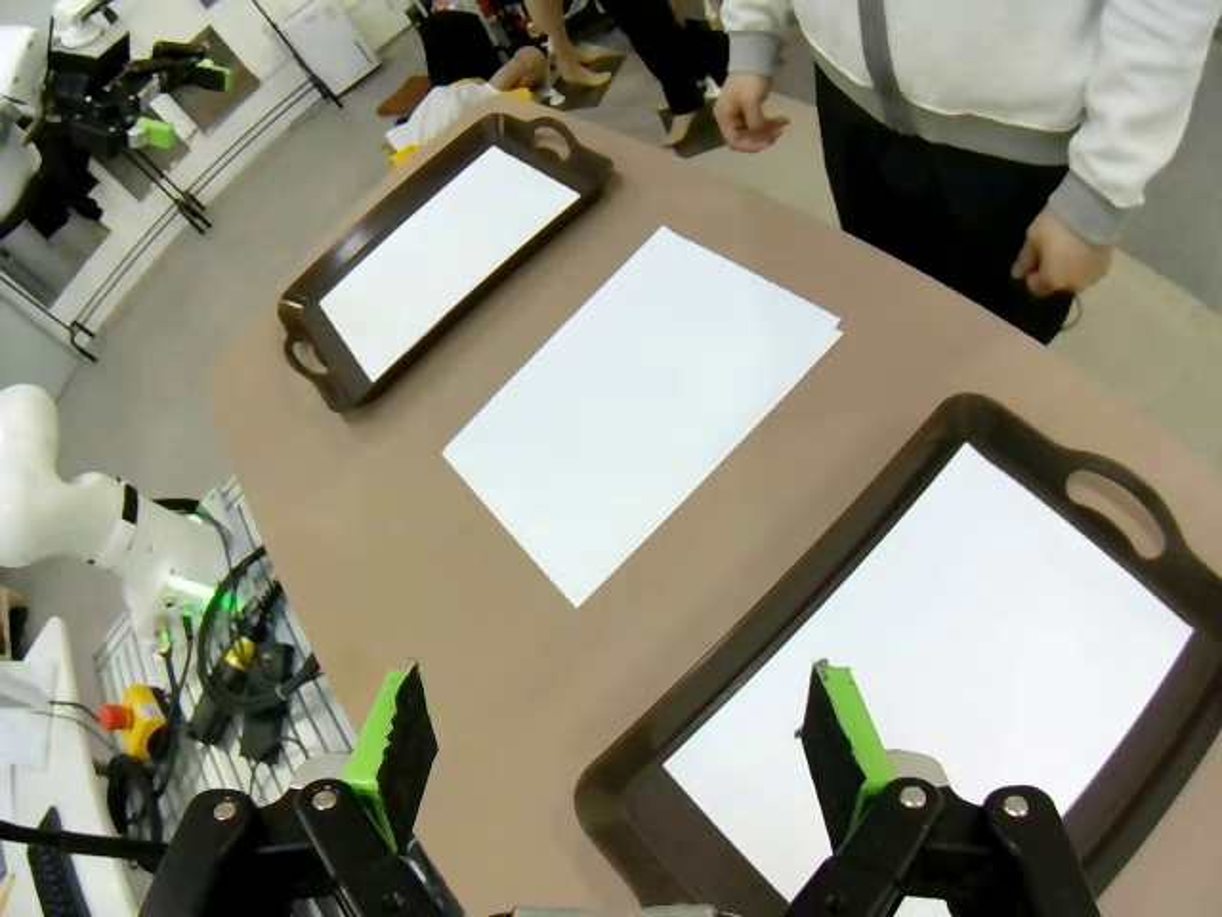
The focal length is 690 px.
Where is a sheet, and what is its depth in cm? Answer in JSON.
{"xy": [680, 354], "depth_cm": 56.5}
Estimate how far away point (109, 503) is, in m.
0.688
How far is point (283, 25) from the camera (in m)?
2.837
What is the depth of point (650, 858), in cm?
38.9
